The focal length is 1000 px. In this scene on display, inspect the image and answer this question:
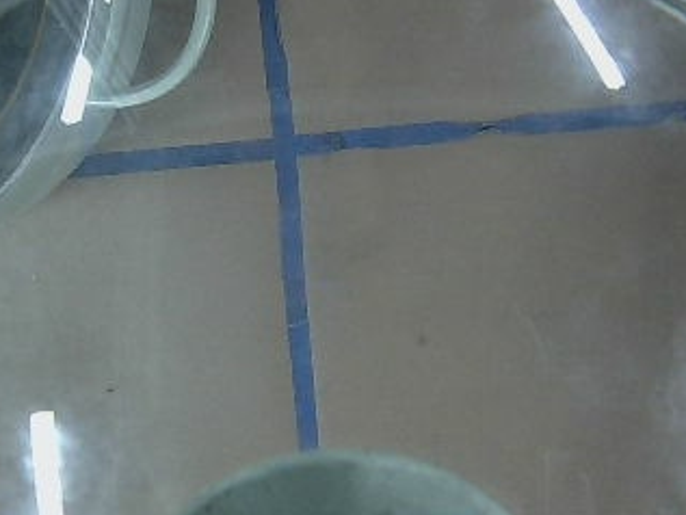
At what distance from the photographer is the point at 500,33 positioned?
1.471 feet

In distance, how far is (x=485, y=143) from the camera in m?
0.46

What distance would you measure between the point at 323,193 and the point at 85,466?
17.6 centimetres

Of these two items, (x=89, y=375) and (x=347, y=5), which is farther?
(x=89, y=375)

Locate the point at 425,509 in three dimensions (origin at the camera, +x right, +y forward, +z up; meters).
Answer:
(0.012, 0.149, -0.037)

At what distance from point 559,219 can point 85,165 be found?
218mm

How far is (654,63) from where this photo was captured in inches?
17.86

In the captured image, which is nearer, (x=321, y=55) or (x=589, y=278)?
(x=321, y=55)

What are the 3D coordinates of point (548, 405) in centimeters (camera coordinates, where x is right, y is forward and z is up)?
(9.8, 48.8, -7.1)

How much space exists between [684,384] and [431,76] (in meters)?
0.19

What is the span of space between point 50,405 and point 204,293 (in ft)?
0.31

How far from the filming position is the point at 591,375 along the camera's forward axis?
486 millimetres

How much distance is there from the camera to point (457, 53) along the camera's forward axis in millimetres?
449

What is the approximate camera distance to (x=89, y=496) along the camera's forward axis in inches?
18.92

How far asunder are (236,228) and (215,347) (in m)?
0.06

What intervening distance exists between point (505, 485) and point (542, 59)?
20.5 cm

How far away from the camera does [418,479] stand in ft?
0.49

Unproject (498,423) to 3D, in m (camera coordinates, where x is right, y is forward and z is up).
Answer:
(0.075, 0.488, -0.080)

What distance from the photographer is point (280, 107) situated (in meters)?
0.45

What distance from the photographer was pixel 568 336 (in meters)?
0.48
